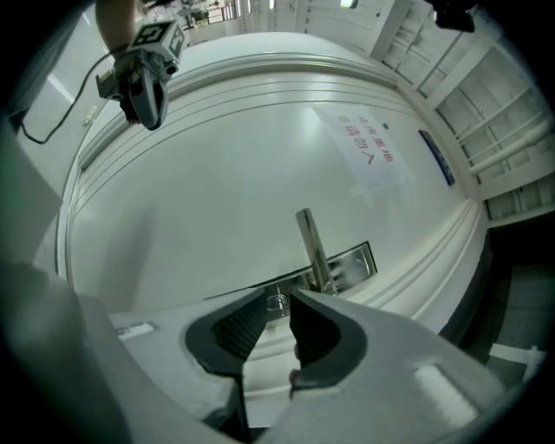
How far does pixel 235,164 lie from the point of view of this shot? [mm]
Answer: 255 mm.
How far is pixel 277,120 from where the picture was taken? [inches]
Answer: 11.1 in.
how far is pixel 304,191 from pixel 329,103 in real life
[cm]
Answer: 32.8 cm.
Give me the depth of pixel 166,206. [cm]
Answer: 23.3 cm.
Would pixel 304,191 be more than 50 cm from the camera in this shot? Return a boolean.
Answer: False
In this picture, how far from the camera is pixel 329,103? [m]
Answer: 0.307 m.
